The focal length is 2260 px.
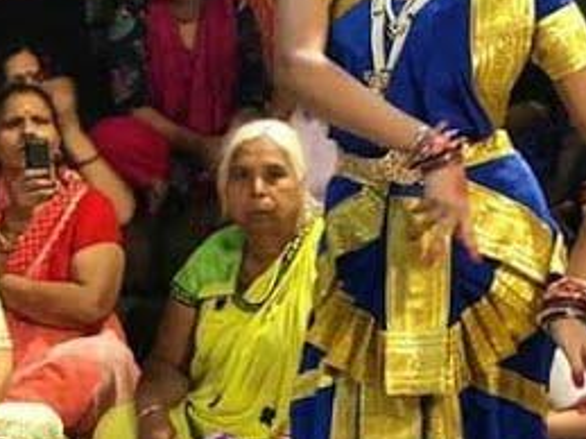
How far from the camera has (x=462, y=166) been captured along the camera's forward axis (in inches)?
111

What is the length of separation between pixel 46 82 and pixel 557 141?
94 cm

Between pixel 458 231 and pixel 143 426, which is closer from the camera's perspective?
pixel 458 231

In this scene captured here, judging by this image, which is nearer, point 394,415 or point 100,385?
point 394,415

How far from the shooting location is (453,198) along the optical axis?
2761 millimetres

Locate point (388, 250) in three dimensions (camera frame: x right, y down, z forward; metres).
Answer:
(0.12, 0.04, 2.86)

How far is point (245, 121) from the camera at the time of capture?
357 cm

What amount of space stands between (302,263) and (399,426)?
651 millimetres

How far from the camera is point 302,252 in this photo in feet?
11.3

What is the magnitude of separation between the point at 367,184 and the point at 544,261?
243 mm

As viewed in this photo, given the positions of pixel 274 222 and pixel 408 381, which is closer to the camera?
pixel 408 381

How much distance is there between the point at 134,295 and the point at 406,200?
91 centimetres

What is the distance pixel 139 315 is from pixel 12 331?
0.73 ft

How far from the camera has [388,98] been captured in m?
2.89

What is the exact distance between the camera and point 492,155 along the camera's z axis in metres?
2.85

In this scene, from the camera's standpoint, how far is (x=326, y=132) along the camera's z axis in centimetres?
338

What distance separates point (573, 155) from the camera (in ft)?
10.3

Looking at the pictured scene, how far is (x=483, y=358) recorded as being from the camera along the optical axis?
2.86m

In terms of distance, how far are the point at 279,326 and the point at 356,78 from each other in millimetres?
692

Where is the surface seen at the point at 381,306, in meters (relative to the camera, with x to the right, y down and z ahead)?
(0.11, 0.11, 2.87)

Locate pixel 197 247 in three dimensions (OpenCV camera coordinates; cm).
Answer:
(-15, 4, 357)
